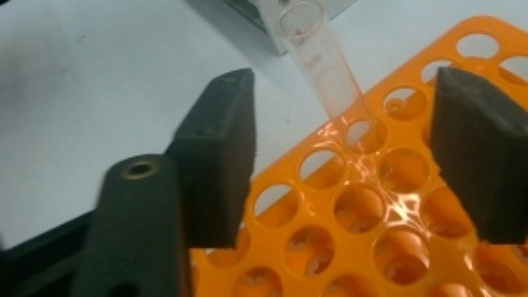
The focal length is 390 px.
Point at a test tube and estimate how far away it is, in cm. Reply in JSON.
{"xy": [340, 91], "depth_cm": 13.9}
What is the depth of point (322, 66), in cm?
12.6
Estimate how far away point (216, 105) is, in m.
0.087
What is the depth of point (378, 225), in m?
0.137
